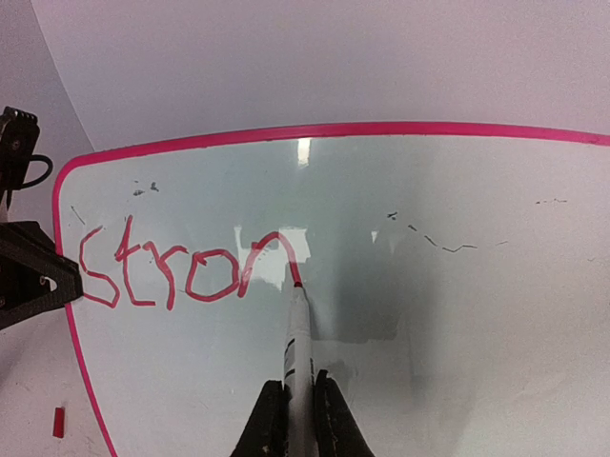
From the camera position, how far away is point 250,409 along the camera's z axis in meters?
0.150

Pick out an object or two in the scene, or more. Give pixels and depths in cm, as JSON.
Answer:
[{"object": "marker", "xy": [298, 333], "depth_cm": 11.6}]

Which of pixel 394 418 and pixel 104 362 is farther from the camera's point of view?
pixel 104 362

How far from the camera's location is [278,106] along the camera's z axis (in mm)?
512

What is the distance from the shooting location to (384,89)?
1.454ft

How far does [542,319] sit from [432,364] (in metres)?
0.063

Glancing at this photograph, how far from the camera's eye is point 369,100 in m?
0.462

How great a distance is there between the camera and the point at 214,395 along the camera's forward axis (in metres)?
0.153

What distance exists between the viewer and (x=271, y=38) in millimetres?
431

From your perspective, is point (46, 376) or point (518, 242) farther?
point (46, 376)

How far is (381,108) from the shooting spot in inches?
18.30

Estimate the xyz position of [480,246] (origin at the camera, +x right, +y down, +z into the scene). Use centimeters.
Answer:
(8.2, 0.7, 13.3)

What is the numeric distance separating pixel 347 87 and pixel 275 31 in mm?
136

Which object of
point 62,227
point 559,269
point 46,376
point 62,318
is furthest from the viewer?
point 62,318

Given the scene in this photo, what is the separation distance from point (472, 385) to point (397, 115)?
420mm

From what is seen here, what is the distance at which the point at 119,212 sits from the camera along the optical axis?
0.509 feet

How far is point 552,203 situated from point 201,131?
0.581 metres

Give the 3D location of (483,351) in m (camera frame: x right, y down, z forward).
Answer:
(0.090, 0.059, 0.135)
